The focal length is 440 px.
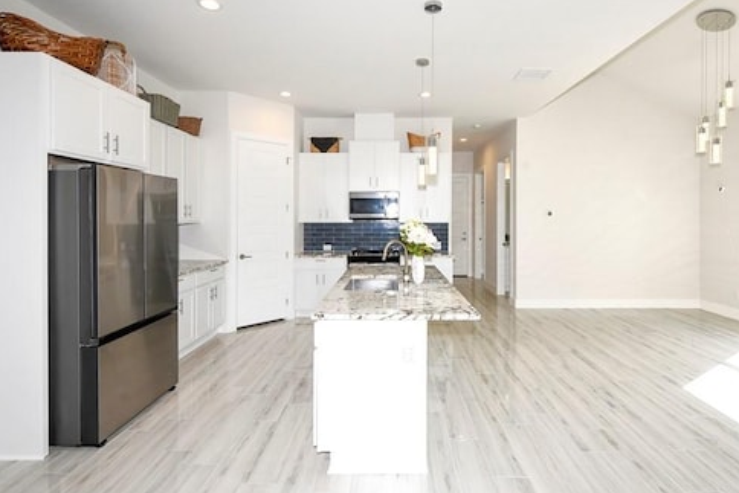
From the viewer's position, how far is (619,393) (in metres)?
3.34

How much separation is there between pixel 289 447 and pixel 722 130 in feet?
21.7

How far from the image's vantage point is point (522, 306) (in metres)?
6.49

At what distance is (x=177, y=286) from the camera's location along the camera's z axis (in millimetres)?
3703

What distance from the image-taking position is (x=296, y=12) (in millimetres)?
3100

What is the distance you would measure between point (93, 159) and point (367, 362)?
2208 mm

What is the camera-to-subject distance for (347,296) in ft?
9.00

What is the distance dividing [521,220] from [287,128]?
12.0 ft

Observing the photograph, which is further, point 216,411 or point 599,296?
point 599,296

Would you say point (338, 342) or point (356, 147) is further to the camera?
point (356, 147)

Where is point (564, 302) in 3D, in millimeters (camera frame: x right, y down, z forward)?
(2957, 844, 6438)

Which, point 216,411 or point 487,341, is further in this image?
point 487,341

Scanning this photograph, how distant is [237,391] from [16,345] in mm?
1455

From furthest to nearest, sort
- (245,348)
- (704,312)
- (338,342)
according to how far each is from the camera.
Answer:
(704,312) > (245,348) > (338,342)

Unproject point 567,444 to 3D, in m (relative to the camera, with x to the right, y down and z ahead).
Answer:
(1.20, 1.19, 2.62)

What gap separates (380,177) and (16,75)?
13.3 feet

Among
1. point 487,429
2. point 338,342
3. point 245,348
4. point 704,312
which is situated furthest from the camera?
point 704,312

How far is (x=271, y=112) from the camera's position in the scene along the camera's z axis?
557cm

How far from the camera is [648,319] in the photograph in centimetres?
559

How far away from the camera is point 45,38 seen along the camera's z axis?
8.48 feet

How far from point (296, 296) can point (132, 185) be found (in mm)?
3235

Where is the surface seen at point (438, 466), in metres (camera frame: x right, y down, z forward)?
(0.39, 1.20, 2.44)

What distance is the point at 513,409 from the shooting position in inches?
122
